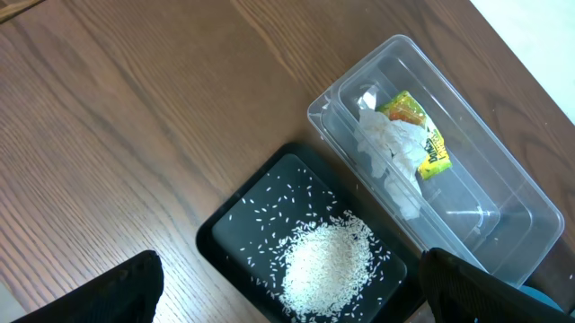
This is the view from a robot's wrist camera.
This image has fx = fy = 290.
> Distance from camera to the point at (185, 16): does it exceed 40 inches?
no
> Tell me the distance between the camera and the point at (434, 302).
around 3.5 inches
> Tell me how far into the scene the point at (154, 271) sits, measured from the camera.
around 3.6 inches
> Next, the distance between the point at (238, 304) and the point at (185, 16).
around 16.0 inches
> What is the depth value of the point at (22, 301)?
around 13.4 inches
